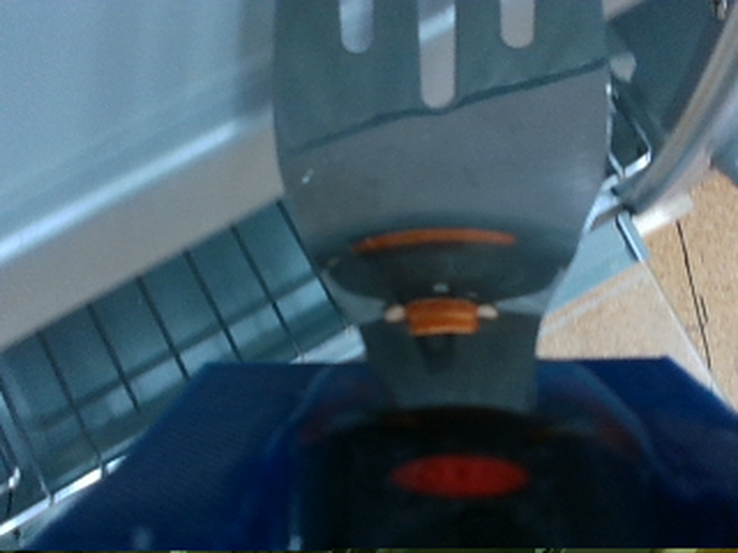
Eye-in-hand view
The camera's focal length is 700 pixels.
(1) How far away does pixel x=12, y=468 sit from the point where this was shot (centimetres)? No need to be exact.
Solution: 24 cm
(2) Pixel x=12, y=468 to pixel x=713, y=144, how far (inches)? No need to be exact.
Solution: 11 in
